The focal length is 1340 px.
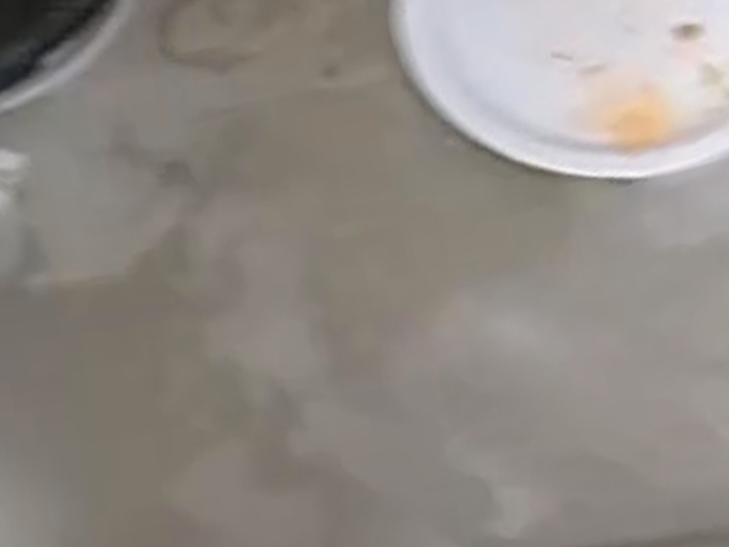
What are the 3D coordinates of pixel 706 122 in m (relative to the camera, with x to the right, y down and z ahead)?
(0.184, -0.082, 0.704)

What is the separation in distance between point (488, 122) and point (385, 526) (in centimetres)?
22.3

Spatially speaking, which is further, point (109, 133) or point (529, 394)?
point (109, 133)

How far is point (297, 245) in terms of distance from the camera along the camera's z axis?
27.36 inches

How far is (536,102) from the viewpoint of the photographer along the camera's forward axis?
0.71 m

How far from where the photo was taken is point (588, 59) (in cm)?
72.8

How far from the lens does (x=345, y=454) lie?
63.9 cm

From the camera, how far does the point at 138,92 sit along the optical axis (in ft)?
2.45

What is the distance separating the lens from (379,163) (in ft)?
2.34

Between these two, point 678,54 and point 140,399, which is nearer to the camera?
point 140,399

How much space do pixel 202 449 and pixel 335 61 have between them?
0.770 feet

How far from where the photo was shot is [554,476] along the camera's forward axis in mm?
620

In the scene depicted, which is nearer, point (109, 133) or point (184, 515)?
point (184, 515)

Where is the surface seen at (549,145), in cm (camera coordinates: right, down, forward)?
(9.8, -6.8, 70.2)

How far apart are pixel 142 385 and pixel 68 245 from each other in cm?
9.2

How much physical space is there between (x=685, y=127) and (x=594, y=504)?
0.716ft

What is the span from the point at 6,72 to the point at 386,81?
205 millimetres

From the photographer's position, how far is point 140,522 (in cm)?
62.9

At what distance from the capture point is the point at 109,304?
0.69 m

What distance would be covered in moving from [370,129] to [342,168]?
2.8cm

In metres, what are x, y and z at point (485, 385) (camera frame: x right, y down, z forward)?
(0.058, 0.054, 0.645)
